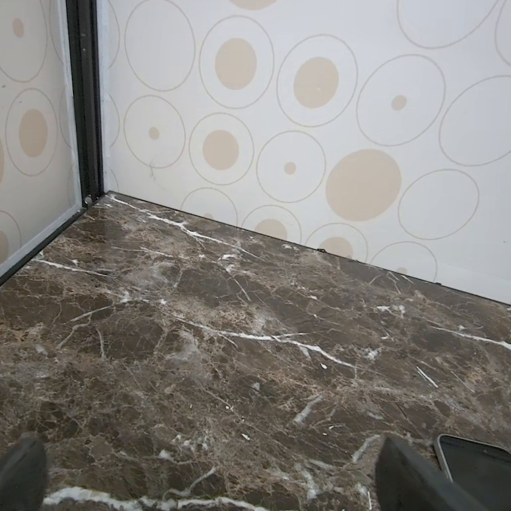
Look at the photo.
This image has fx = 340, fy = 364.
Q: how much the gripper must go left-right, up-down and front-back for touching the phone at (479,466), in mm?
A: 235 right, 182 down and 121 forward
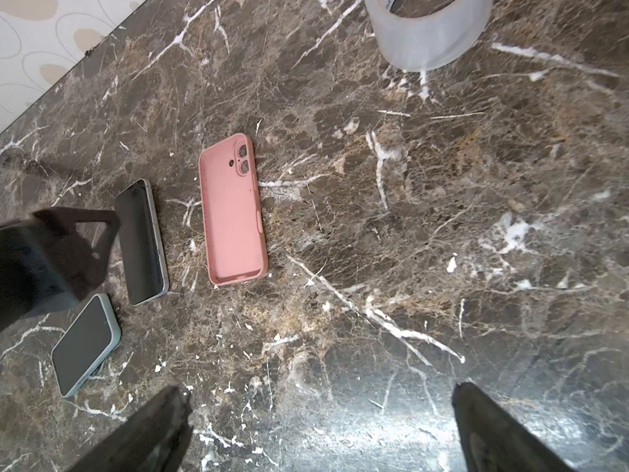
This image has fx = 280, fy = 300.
Q: how much the gripper must go left-right, up-down and front-back for touching the tape roll at (421,44), in mm?
A: 82 right, 116 up and 195 forward
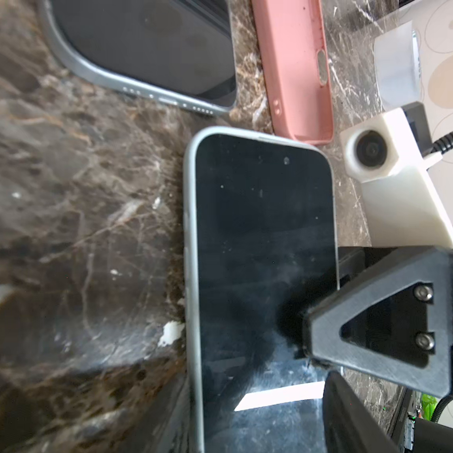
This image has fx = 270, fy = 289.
Q: how much the gripper must go left-right, up-down and front-back for touching the pink case at (287,20), in mm?
A: 24 right, 127 up and 147 forward
